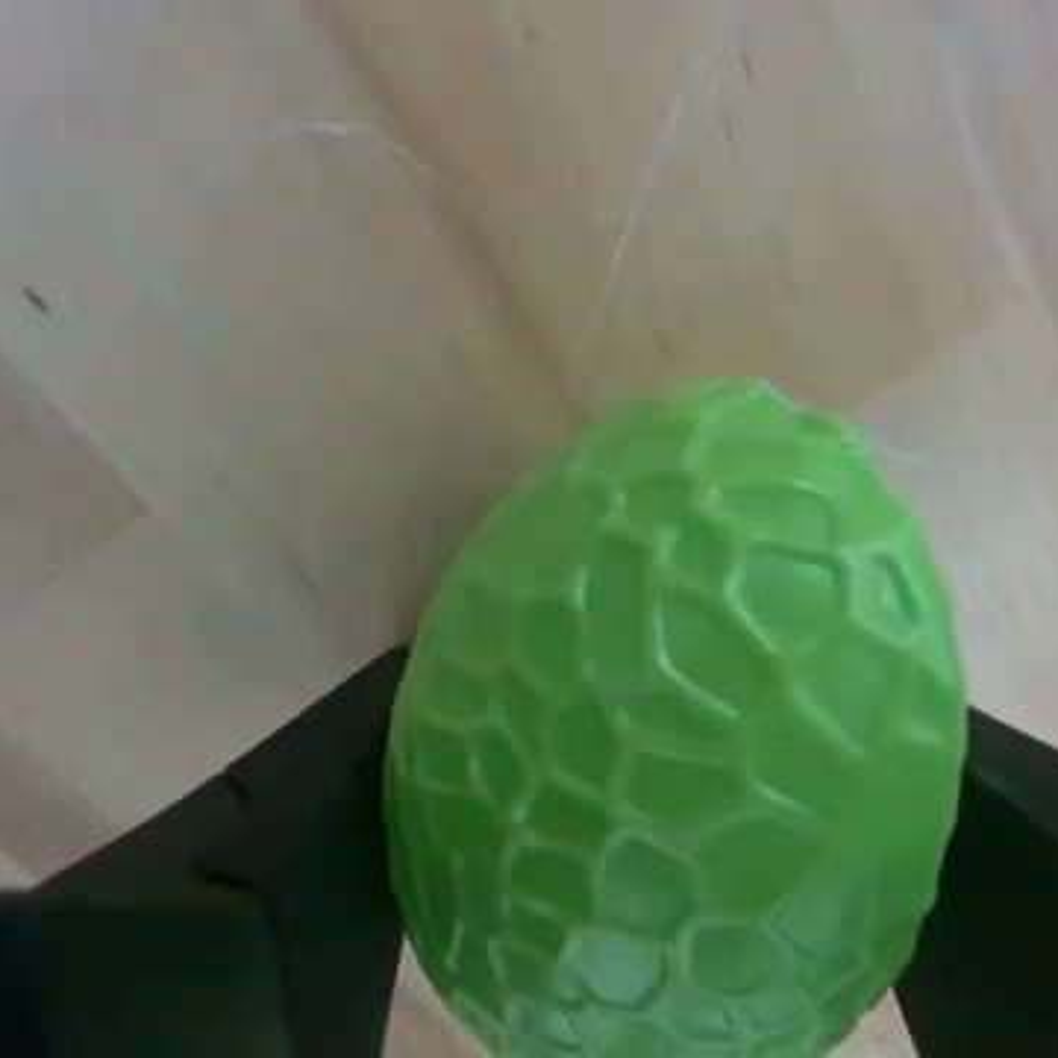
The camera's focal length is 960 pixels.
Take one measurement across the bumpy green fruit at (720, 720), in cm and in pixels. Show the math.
True size ≈ 4.6 cm
Edges: (392, 720), (965, 720)
Apparent size = 965 - 392 = 573 px
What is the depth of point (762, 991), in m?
0.072
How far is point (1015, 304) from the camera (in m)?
0.105
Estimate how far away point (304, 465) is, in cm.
10.2
